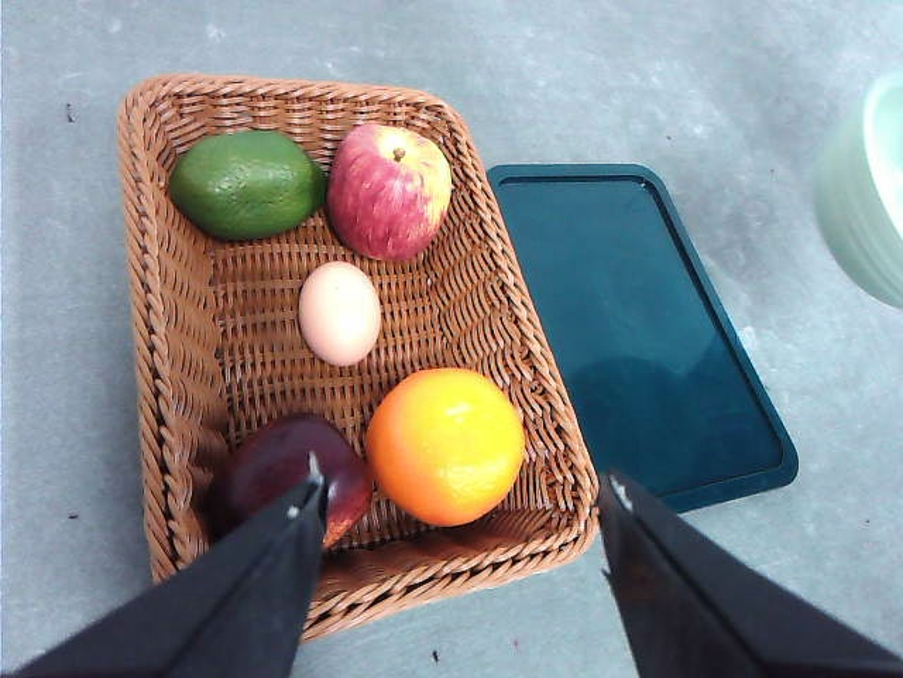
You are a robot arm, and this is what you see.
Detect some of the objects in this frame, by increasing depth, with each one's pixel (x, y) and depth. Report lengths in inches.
1. red apple: [275, 458]; 10.5 in
2. orange fruit: [446, 445]; 11.5 in
3. egg: [339, 305]; 13.2 in
4. green avocado: [254, 184]; 13.5 in
5. brown wicker basket: [220, 353]; 13.6 in
6. red apple: [390, 188]; 13.7 in
7. dark teal tray: [663, 390]; 17.1 in

